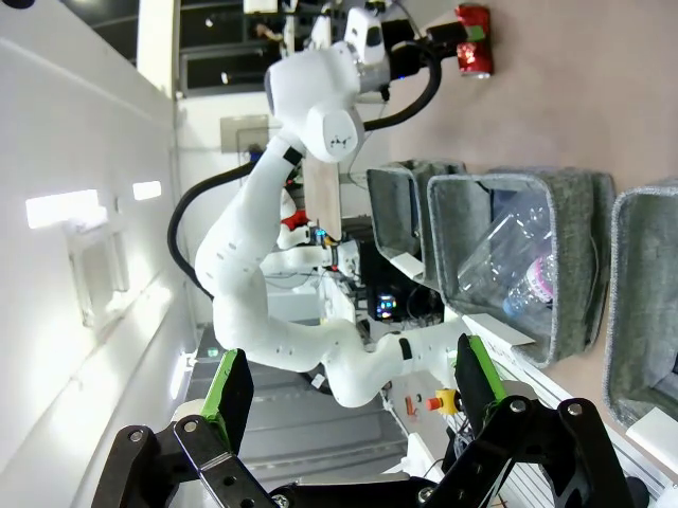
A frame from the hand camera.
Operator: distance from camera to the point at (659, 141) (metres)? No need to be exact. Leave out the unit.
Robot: 0.26
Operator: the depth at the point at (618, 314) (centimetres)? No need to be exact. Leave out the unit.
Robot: 27
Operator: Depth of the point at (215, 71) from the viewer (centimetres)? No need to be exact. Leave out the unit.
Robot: 470
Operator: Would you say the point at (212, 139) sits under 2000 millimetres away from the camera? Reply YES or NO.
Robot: NO
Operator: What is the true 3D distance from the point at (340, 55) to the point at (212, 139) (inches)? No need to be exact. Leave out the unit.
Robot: 194
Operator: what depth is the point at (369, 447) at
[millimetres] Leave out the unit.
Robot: 3039
